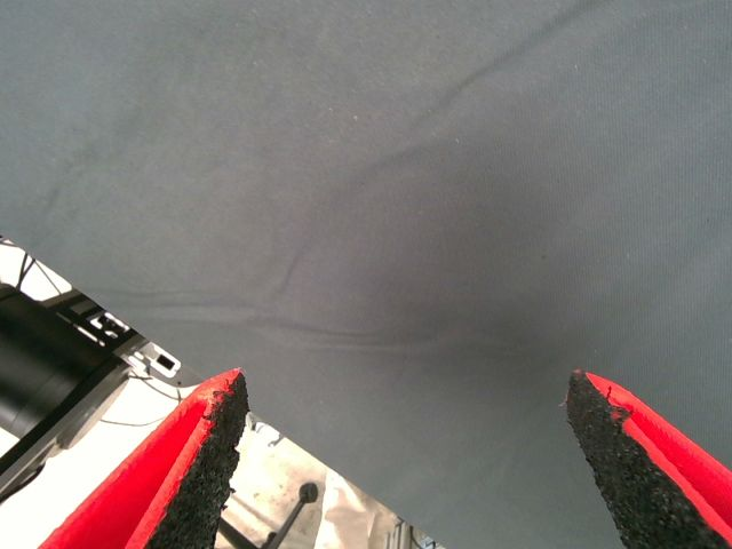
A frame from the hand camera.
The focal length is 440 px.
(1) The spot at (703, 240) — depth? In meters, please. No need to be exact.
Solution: Around 0.19 m
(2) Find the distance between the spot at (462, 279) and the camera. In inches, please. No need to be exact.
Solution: Around 8 in
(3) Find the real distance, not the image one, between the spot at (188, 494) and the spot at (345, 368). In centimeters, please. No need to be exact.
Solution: Around 17 cm
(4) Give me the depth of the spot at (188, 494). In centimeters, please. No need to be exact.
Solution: Around 7 cm
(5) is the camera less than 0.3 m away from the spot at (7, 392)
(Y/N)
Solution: N
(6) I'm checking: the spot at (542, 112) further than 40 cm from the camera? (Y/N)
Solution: N
